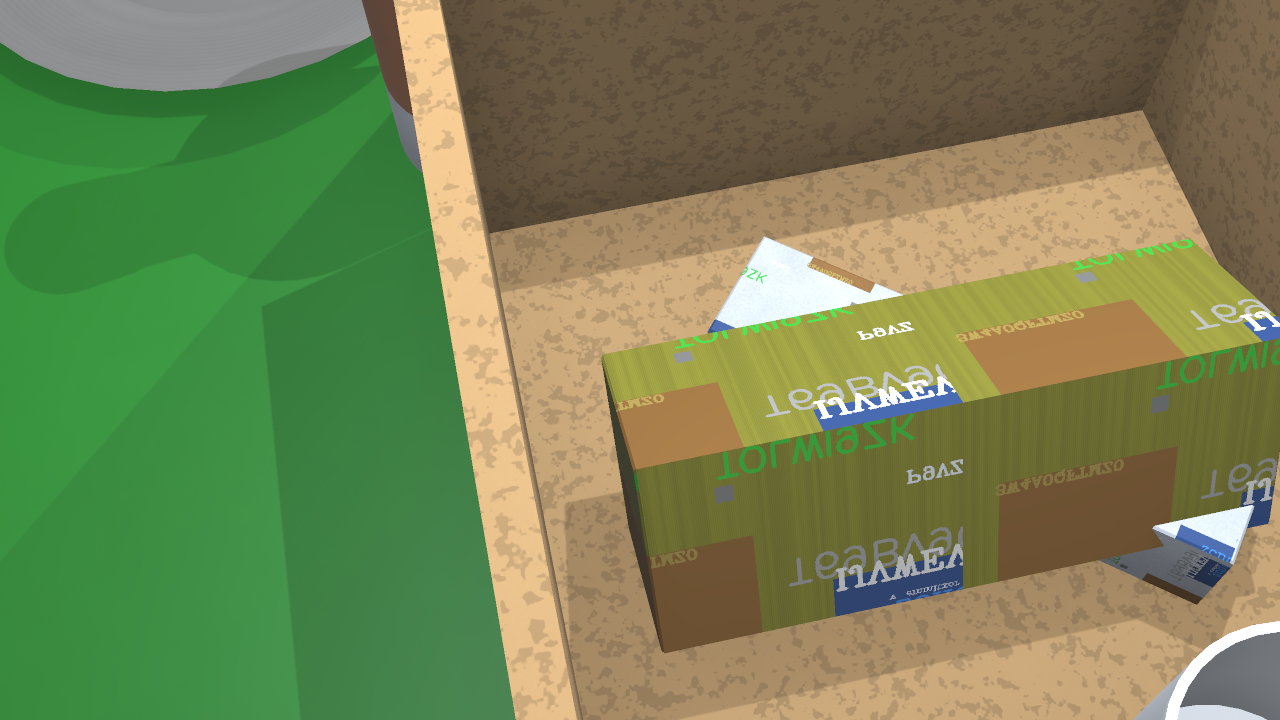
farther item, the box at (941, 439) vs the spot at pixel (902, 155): The spot at pixel (902, 155).
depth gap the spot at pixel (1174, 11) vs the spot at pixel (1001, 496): 0.098 m.
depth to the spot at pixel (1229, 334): 0.432 m.
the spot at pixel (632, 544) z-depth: 0.502 m.
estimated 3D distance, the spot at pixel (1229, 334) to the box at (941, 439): 0.094 m.
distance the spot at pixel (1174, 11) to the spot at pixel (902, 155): 0.115 m.
